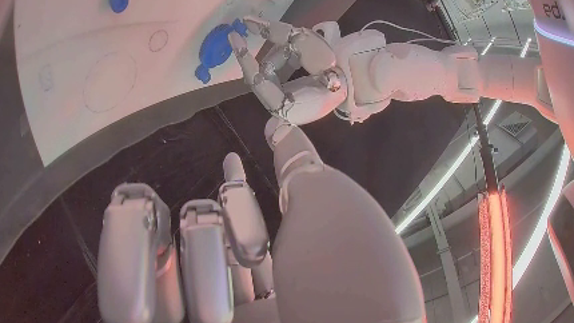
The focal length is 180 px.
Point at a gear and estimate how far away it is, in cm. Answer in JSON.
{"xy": [215, 48], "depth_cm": 21.5}
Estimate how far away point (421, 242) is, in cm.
233.0
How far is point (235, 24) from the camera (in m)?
0.223
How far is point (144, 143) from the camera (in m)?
0.645
